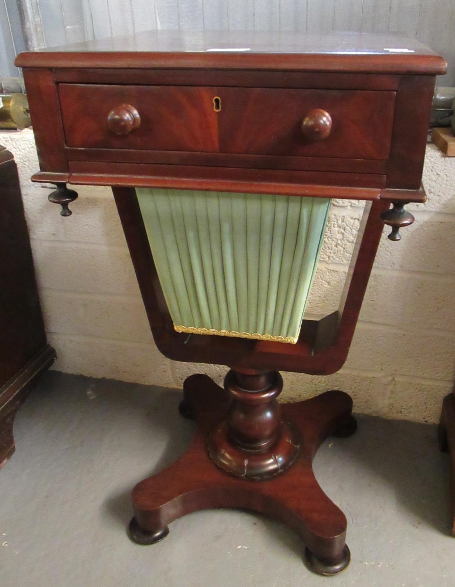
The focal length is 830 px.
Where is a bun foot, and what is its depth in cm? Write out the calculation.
Position in the image: (328, 562)
Edge pixels: (306, 563), (350, 561)
Apparent span = √((350 - 306)² + (563 - 561)²) = 44 px
Physical span ≈ 6.7 cm
Depth = focal length × physical span / apparent span = 830 × 6.7 / 44 = 126.4 cm
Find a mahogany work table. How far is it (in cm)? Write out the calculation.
Position in the image: (242, 150)
Edge pixels: (225, 35), (316, 569)
Apparent span = √((316 - 225)² + (569 - 35)²) = 542 px
Physical span ≈ 66.7 cm
Depth = focal length × physical span / apparent span = 830 × 66.7 / 542 = 102.1 cm
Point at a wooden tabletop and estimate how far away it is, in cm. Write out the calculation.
Position in the image: (247, 51)
Edge pixels: (21, 54), (444, 60)
Apparent span = √((444 - 21)² + (60 - 54)²) = 423 px
Physical span ≈ 50.7 cm
Depth = focal length × physical span / apparent span = 830 × 50.7 / 423 = 99.5 cm
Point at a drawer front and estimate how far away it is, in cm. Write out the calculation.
Position in the image: (228, 118)
Edge pixels: (63, 114), (390, 125)
Apparent span = √((390 - 63)² + (125 - 114)²) = 327 px
Physical span ≈ 39.1 cm
Depth = focal length × physical span / apparent span = 830 × 39.1 / 327 = 99.2 cm
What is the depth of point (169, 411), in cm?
165.3
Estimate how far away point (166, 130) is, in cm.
101.8
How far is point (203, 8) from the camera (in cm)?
145.7
